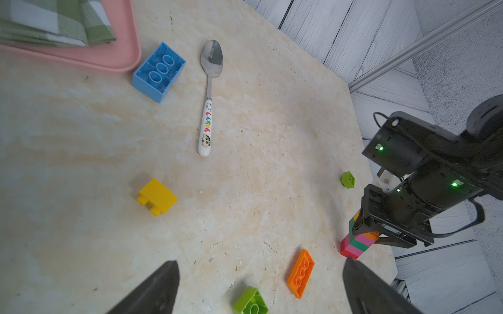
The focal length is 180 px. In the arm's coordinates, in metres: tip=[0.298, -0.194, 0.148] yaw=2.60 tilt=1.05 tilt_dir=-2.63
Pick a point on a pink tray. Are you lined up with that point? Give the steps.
Pink tray: pixel (119, 51)
Spot straight below the gripper: (175, 254)
Gap right in the image ≈ -0.097 m
Gap up in the image ≈ 0.202 m
Image right, in the arm's axes = (cos(yaw), sin(yaw)) = (cos(2.60), sin(2.60)) = (-0.857, 0.516)
Image up, in the arm's axes = (-sin(yaw), cos(yaw)) = (-0.516, -0.857)
Move = gap right × image right + gap up × image up = -0.097 × (-0.857, 0.516) + 0.202 × (-0.516, -0.857) = (-0.021, -0.223) m
Target = tip + move = (0.298, -0.194) + (-0.021, -0.223) = (0.277, -0.417) m
Length of the move = √((-0.021)² + (-0.223)²) = 0.224 m
Lined up (within 0.02 m)? 0.224 ≥ 0.02, so no
